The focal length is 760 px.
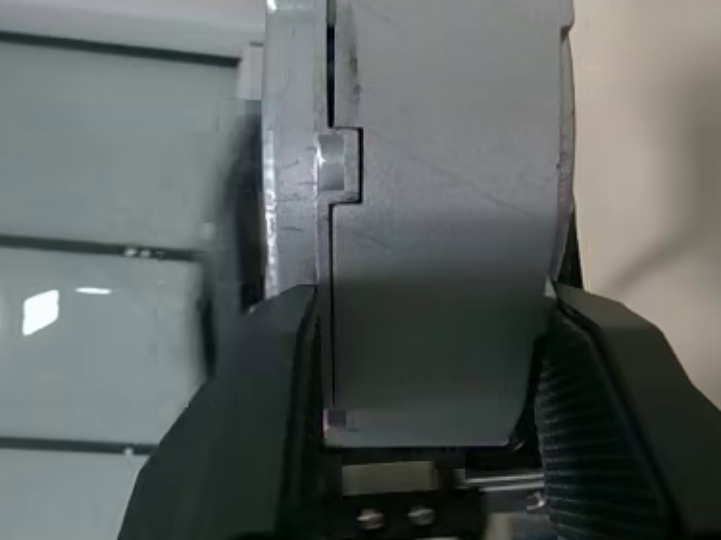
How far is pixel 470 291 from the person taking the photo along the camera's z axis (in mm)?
87

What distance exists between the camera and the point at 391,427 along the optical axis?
0.326 ft

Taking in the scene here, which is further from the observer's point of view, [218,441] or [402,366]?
[402,366]

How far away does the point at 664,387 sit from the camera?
0.236ft

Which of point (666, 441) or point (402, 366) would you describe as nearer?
point (666, 441)

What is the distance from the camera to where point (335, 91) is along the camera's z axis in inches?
3.29

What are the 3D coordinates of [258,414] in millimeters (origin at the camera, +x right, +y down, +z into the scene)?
(-9, 13, 68)

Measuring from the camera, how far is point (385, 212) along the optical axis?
0.084m

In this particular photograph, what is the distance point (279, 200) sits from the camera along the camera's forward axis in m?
0.092

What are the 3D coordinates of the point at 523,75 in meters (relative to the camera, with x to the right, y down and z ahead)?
(0.018, -0.022, 0.084)

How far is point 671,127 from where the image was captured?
22.9 centimetres

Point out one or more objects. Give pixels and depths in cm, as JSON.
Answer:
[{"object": "lid", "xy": [298, 175], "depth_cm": 9.2}]

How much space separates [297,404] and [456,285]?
0.027m

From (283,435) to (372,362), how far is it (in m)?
0.027

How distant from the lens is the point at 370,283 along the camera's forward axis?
0.286ft

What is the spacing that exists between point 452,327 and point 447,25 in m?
0.035

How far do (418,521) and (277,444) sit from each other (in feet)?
0.272
